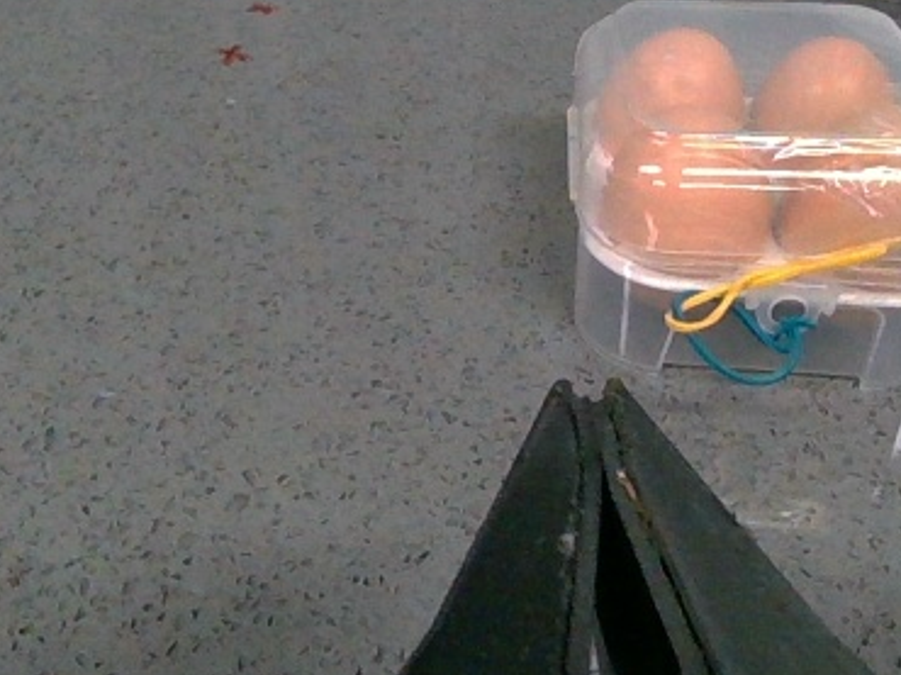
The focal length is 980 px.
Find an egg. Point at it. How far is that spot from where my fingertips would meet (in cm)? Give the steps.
Where the fingertips would meet: at (570, 417), depth ≈ 10.2 cm
Egg: at (831, 81), depth ≈ 26.8 cm
Ahead = object depth - fingertip depth = 26.8 - 10.2 = 16.6 cm
Right of the fingertips ≈ 8.7 cm
Down from the fingertips ≈ -5.7 cm
Total distance = sqrt(ahead^2 + right^2 + down^2) = sqrt(16.6^2 + 8.7^2 + (-5.7)^2) = 19.6 cm
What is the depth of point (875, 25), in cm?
27.6
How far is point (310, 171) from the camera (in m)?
0.322
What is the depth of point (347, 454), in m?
0.223
